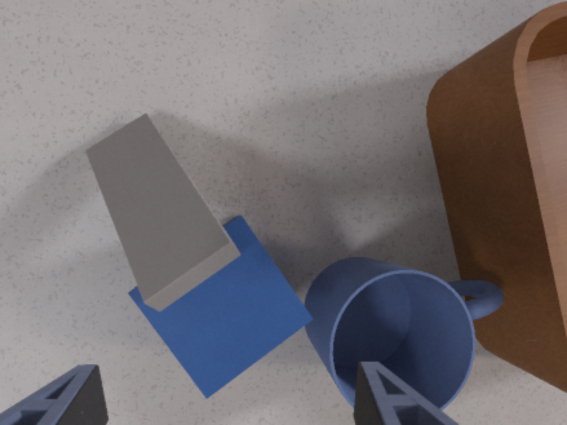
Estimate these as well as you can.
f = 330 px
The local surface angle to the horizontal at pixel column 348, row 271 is 89 deg.
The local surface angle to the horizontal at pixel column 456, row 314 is 89 deg.
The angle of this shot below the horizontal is 80 deg.
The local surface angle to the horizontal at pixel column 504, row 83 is 90 deg.
